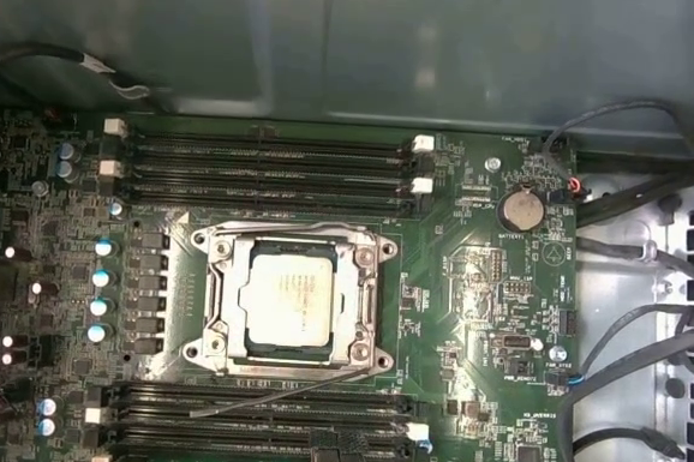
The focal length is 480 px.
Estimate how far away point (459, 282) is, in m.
0.241
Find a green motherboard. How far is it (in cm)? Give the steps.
Pixel: (462, 215)
Opposite edges: (1, 330), (572, 324)
Size in the image = sqrt((572 - 1)^2 + (330 - 324)^2) = 571 px
Actual size ≈ 28.7 cm
Distance from the camera = focal length * actual size / size in the image = 480 * 28.7 / 571 = 24.1 cm
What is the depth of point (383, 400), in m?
0.232
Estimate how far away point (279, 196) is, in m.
0.242
